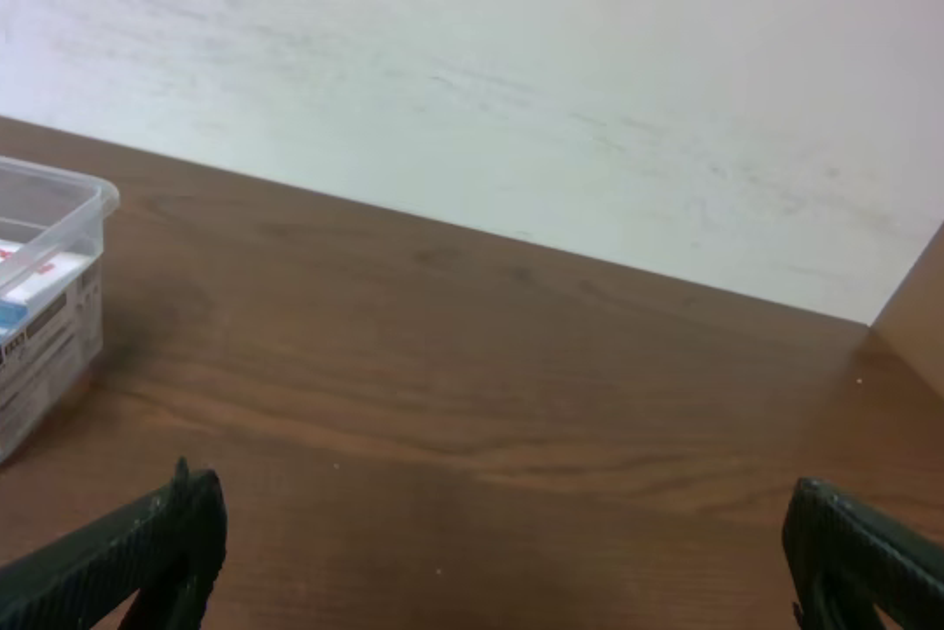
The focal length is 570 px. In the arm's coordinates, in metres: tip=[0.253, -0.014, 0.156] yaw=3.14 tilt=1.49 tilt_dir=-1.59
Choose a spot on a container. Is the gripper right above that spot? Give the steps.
Container: at (28, 209)
Spot straight below the gripper: below the picture
Offset right in the picture: about -0.246 m
Offset up in the picture: about 0.227 m
Picture right, in the arm's axes = (cos(yaw), sin(yaw)) = (cos(3.14), sin(3.14)) = (-1.000, 0.002)
Picture up, in the arm's axes = (-sin(yaw), cos(yaw)) = (-0.002, -1.000)
Move = offset right * picture right + offset up * picture up = -0.246 * (-1.000, 0.002) + 0.227 * (-0.002, -1.000) = (0.246, -0.227) m
Target = tip + move = (0.253, -0.014) + (0.246, -0.227) = (0.499, -0.241) m
Length of the move = sqrt(0.246^2 + (-0.227)^2) = 0.335 m
Lined up (within 0.02 m)? 0.335 >= 0.02, so no
